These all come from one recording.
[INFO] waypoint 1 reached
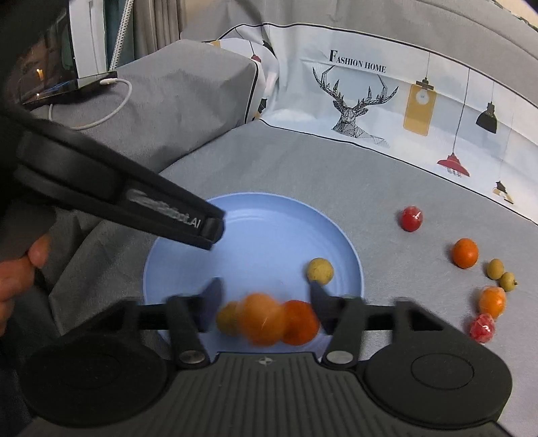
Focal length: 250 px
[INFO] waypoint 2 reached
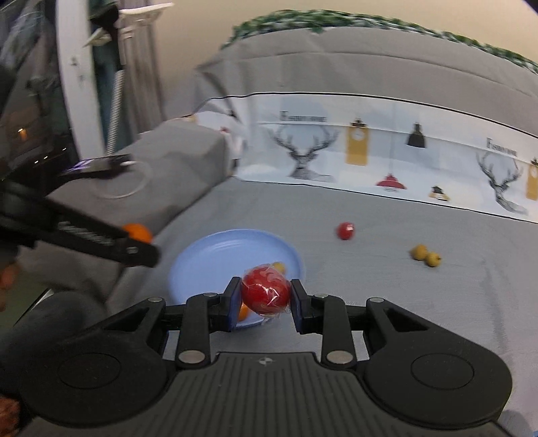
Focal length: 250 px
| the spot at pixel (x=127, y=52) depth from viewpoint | 605 millimetres |
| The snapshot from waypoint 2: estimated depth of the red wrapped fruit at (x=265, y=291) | 123 millimetres |
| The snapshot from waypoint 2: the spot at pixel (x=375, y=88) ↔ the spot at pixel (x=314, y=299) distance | 657 millimetres |
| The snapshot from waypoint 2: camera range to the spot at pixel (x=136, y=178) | 396 millimetres |
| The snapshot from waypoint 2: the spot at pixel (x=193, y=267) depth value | 392 millimetres |
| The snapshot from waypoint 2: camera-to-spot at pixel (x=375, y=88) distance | 553 millimetres |
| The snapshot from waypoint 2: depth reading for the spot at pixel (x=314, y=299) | 102 millimetres |
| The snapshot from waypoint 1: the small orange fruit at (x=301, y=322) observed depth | 180 millimetres |
